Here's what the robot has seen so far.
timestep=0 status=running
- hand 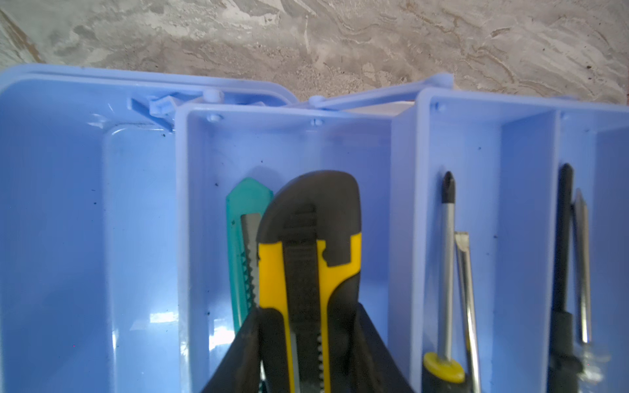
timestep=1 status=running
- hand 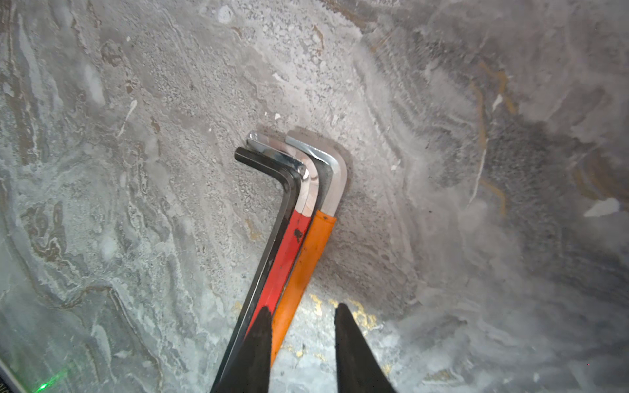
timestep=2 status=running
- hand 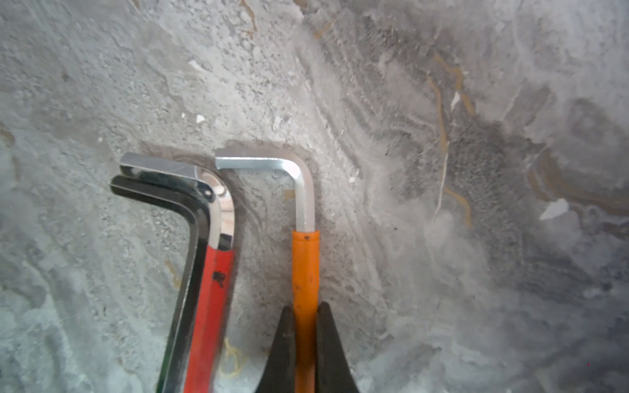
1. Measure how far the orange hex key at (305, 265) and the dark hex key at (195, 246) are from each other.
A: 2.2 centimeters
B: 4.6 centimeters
B
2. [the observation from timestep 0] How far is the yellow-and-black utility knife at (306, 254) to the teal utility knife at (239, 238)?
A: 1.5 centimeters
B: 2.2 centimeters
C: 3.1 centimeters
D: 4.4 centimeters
D
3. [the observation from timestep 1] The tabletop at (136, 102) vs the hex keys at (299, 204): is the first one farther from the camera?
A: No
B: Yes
B
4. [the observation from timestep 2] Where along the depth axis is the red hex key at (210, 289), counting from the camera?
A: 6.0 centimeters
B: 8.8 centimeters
B
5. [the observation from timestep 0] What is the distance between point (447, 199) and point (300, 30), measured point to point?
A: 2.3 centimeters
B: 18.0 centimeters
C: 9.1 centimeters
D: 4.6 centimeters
B
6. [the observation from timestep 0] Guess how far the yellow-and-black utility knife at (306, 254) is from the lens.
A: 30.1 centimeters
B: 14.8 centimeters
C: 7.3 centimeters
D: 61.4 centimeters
C
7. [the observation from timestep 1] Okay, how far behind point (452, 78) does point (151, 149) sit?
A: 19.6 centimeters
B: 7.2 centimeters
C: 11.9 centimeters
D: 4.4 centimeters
D
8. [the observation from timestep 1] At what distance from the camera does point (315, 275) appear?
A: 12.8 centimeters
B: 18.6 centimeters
A
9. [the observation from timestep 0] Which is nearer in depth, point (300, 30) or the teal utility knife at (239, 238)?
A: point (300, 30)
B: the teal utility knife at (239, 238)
B
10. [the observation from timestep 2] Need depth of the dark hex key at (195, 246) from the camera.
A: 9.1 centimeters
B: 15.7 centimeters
A
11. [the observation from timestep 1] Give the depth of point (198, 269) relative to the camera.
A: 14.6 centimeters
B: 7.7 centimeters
A
